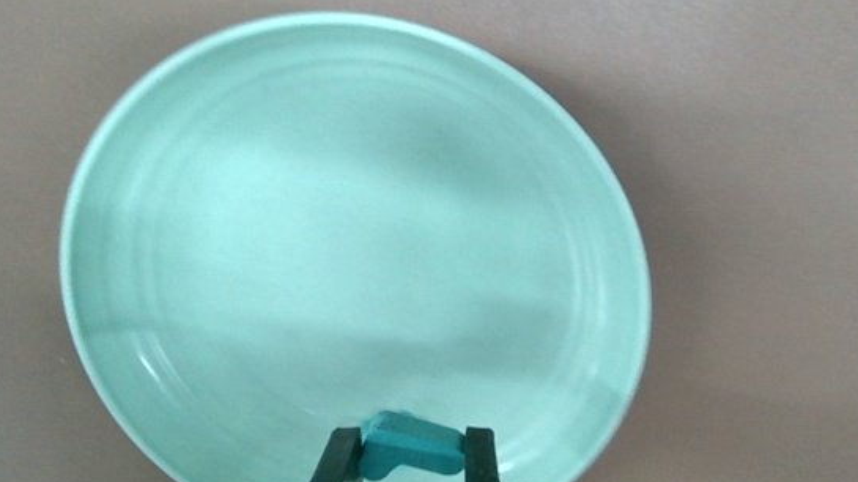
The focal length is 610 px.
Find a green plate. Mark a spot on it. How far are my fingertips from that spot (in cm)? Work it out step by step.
Where the fingertips would meet: at (410, 463), depth ≈ 16.4 cm
Green plate: at (334, 241), depth ≈ 21.7 cm
Ahead = object depth - fingertip depth = 21.7 - 16.4 = 5.3 cm
Right of the fingertips ≈ -3.0 cm
Down from the fingertips ≈ -5.9 cm
Straight-line distance = √(ahead² + right² + down²) = √(5.3² + (-3.0)² + (-5.9)²) = 8.5 cm
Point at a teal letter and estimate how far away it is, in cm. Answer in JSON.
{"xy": [406, 444], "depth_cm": 15.2}
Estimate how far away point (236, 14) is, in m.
0.199
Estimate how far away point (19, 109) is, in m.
0.212
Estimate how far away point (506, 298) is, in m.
0.220
